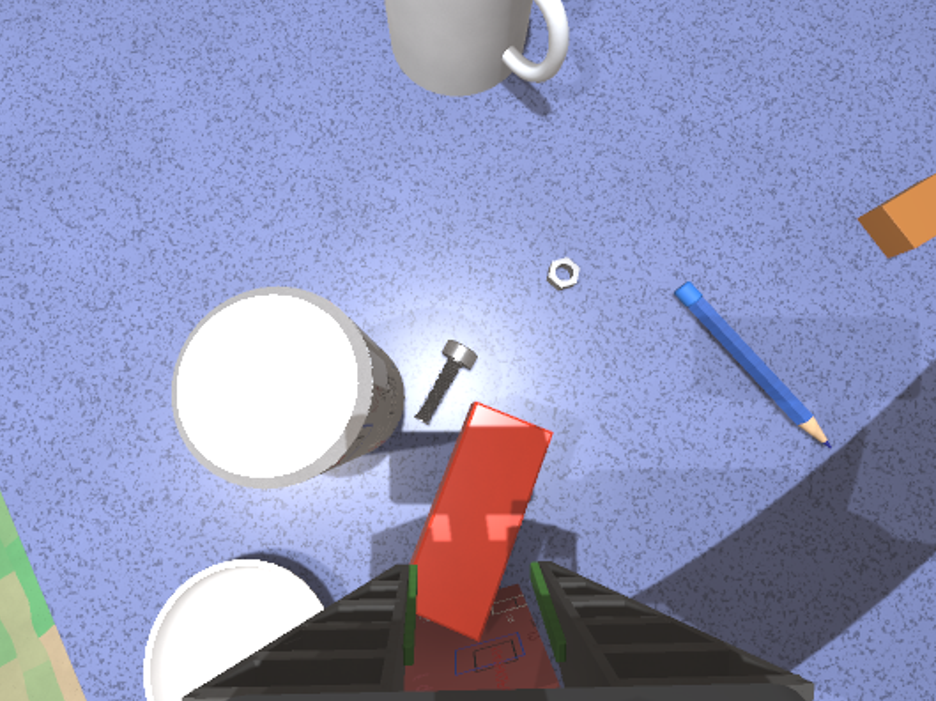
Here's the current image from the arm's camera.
What translation of the gripper, in its own frame, lands the fingertips on the bowl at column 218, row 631?
left: 12.2 centimetres, then down: 10.6 centimetres, then forward: 11.3 centimetres
Is the gripper going to be short of the block at column 905, row 218 even after moving 40 centimetres in the direction it points?
no
Estimate how far the nut sits to the left or right of the gripper tips.
right: 6.8 centimetres
Should the jaws be shifted right to match up with the pencil?
yes
